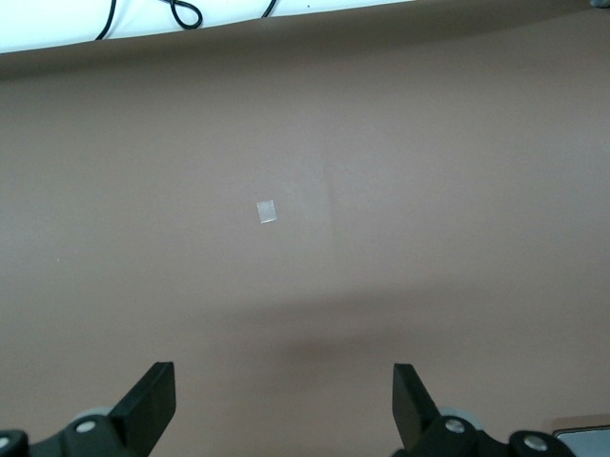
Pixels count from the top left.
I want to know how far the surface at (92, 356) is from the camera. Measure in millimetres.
553 millimetres or so.
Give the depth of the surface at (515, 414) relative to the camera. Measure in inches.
Its depth is about 20.7 inches.
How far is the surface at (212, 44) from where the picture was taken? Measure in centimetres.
About 53.7 centimetres from the camera.
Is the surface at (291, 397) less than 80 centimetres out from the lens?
Yes.
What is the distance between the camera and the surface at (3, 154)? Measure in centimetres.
Around 55.4 centimetres.
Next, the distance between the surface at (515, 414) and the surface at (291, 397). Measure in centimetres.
It's about 32.4 centimetres.
